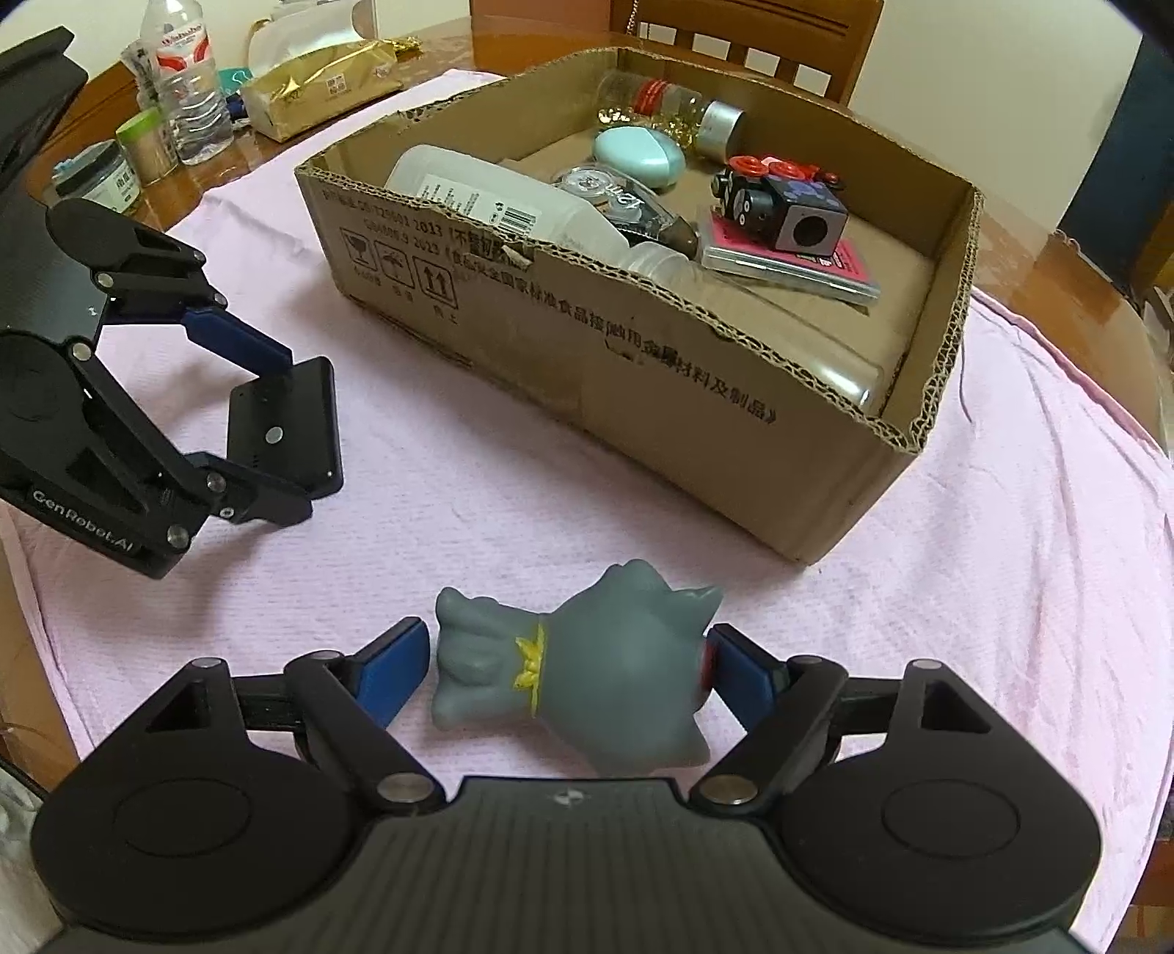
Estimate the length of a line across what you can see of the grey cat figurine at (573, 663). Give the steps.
True size ≈ 6.8 cm
Edges: (437, 652), (705, 675)
Size in the image = sqrt((705 - 437)^2 + (675 - 652)^2) = 269 px
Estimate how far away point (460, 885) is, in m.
0.045
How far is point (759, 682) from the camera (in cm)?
10.9
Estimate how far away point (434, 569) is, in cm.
17.9
